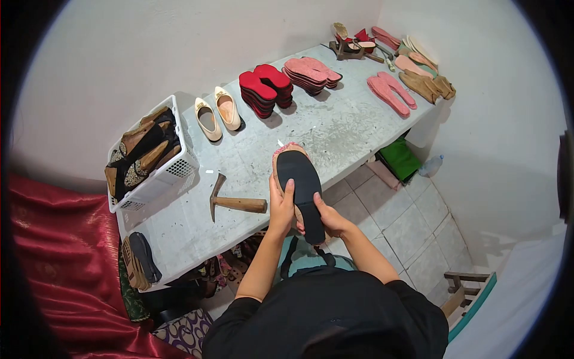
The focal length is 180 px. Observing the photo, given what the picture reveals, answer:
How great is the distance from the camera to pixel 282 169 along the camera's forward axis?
0.379m

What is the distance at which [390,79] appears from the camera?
29.35 inches

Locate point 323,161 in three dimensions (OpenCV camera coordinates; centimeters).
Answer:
(11.0, -5.6, 63.6)

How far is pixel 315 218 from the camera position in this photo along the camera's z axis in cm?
39.5

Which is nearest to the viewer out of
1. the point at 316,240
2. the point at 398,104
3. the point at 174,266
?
the point at 316,240

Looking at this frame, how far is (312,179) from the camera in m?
0.382

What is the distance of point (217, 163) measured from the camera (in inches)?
26.11

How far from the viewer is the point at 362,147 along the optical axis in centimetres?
64.6

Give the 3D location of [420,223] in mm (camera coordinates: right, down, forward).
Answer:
(1054, 378, 1197)

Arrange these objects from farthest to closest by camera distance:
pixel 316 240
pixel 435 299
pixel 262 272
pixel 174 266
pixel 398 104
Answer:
pixel 435 299 → pixel 398 104 → pixel 174 266 → pixel 316 240 → pixel 262 272

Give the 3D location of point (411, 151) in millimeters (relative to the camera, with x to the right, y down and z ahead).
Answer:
(998, -220, 1295)

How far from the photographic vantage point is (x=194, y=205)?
615 millimetres

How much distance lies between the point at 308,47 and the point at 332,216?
95.2 cm

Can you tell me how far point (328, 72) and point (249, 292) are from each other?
0.858 m

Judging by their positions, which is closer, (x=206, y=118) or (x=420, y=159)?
(x=206, y=118)

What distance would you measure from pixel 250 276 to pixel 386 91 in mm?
866

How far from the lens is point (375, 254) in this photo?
1.189 ft

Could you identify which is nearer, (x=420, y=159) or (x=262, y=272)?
(x=262, y=272)

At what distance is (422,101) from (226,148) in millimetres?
968

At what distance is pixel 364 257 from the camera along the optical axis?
35.8 cm

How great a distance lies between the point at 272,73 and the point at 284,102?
0.130 meters

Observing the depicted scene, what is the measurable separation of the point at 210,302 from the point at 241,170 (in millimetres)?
1074

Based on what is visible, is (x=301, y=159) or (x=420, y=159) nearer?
(x=301, y=159)
